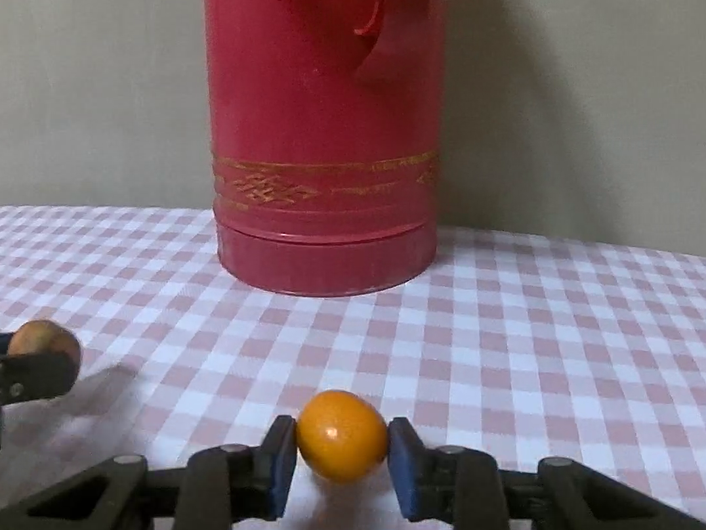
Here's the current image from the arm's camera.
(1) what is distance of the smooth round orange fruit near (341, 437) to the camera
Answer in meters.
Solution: It's about 0.132 m away.
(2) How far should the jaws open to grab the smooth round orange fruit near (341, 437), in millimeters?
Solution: I'd put it at 27 mm.
